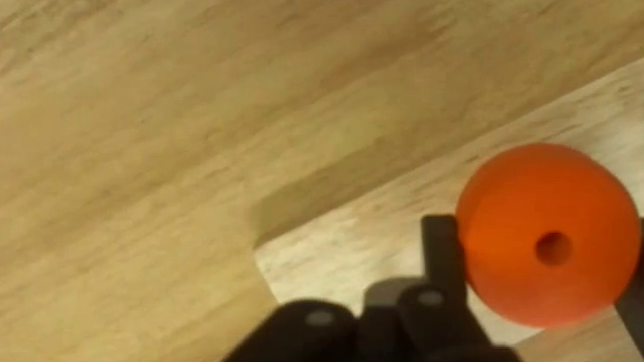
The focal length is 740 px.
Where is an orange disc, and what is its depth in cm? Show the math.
Position in the image: (549, 225)
Endpoints: (533, 144), (568, 323)
Apparent span = sqrt((568 - 533)^2 + (323 - 144)^2) = 182 px
Physical span ≈ 3.8 cm
Depth = focal length * physical span / apparent span = 740 * 3.8 / 182 = 15.5 cm
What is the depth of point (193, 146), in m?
0.195
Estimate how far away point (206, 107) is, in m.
0.193
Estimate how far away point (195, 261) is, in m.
0.201
